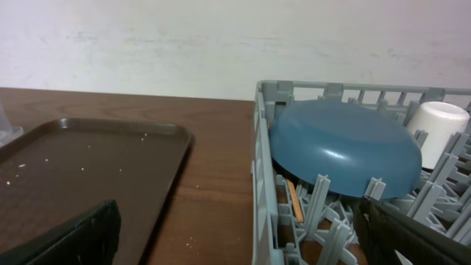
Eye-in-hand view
Query: Looking at this frame, how far are the fingertips from the white cup near (440, 118)? [metres]
Result: 0.372
Query: How far are the tips of the gripper jaws from the light blue bowl near (335, 140)? [metres]
Result: 0.208
Query: Relative to my gripper, is the brown tray near (93, 160) on the left or the right?
Result: left
Query: How far from the camera would you say the brown tray near (93, 160) is? [metres]
Result: 0.385
